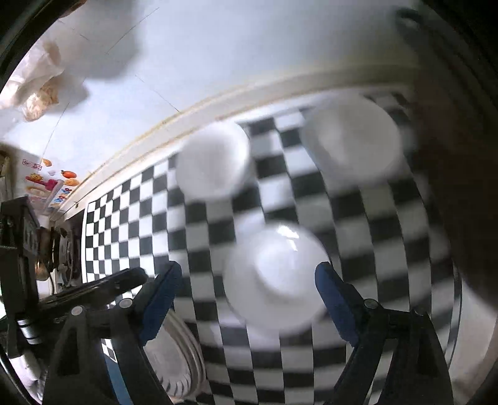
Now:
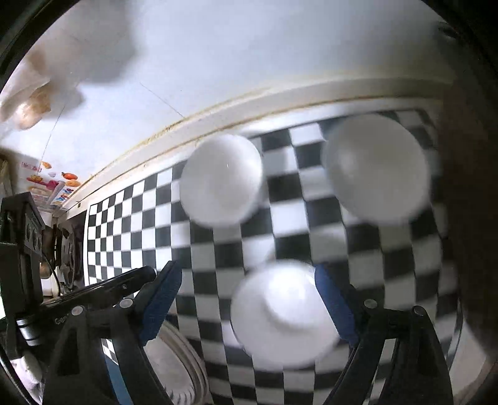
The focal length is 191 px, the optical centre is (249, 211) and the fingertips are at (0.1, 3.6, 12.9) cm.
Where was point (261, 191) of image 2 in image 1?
[249, 169]
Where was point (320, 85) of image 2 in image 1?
[301, 77]
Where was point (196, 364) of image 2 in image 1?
[192, 347]
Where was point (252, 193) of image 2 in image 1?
[241, 170]
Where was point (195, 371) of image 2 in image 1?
[192, 354]
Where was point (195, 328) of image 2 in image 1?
[191, 310]
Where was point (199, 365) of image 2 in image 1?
[196, 347]
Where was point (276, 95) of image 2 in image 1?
[262, 88]
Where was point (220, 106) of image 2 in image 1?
[212, 99]
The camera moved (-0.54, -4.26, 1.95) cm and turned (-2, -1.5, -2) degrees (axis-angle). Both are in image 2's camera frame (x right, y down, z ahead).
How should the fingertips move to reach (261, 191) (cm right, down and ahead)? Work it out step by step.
Same point in image 1: (249, 169)
Lens distortion: small
Corrected for the turn = (249, 169) rotated by (2, 1.5, 2) degrees = (256, 162)
Disparity in y = 162 - 191 = -29 px
Pixels from centre = 162 - 211 = -49 px
Depth = (focal length * move down - pixels from centre * move ahead) / disparity = (191 * (-4.26) - (-49) * 1.95) / (-29) = (-813.66 - (-95.55)) / (-29) = -718.11 / (-29) = 24.8 cm
Right of the camera = (x - centre x) * depth / focal length = (261 - 249) * 24.8 / 191 = 1.6 cm
Down from the camera = (y - centre y) * depth / focal length = (191 - 211) * 24.8 / 191 = -2.6 cm
Offset = (right, down, depth) - fingertips = (1.6, -2.6, 24.8) - (0.1, 3.6, 12.9) = (1.5, -6.2, 11.9) cm
Would the fingertips close on that exact spot? no
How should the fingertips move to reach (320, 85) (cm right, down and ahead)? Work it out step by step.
Same point in image 1: (301, 77)
Lens distortion: too large to triangulate
Estimated depth ~ 22.0 cm
Right of the camera ~ 10.4 cm
Down from the camera ~ -18.3 cm
Offset = (right, down, depth) - fingertips = (10.4, -18.3, 22.0) - (0.1, 3.6, 12.9) = (10.3, -21.9, 9.1) cm
Would the fingertips close on that exact spot? no
